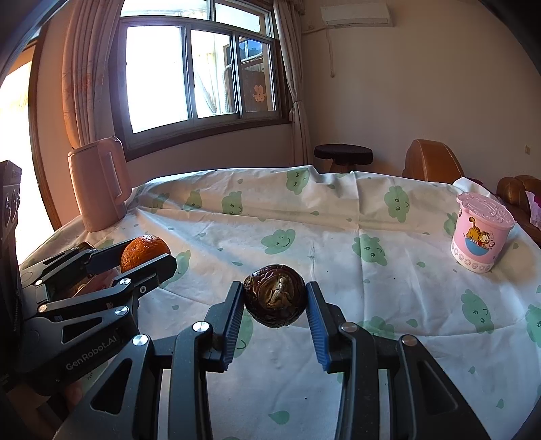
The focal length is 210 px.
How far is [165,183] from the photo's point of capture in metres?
0.436

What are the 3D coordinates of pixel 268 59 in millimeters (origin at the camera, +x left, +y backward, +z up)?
(42, -1670, 1880)

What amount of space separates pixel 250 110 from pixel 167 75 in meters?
0.917

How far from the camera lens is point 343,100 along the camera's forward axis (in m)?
1.898

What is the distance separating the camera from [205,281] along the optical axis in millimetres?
228

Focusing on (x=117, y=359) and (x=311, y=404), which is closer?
(x=117, y=359)

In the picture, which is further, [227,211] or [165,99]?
[165,99]

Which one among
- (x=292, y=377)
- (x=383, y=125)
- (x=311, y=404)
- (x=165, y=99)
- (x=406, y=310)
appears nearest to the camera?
(x=311, y=404)

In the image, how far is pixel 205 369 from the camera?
0.206ft

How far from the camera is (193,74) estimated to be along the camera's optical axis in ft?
3.655

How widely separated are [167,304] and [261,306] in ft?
0.493

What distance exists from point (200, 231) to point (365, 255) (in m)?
0.251

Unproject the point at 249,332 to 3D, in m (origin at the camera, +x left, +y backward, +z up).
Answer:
(0.021, -0.169, -0.088)

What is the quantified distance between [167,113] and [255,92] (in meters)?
1.051

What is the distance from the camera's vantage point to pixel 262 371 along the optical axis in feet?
0.446

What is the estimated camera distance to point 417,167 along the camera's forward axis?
3.457 ft

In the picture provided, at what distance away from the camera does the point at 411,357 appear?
0.053m

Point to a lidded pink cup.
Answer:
(480, 234)
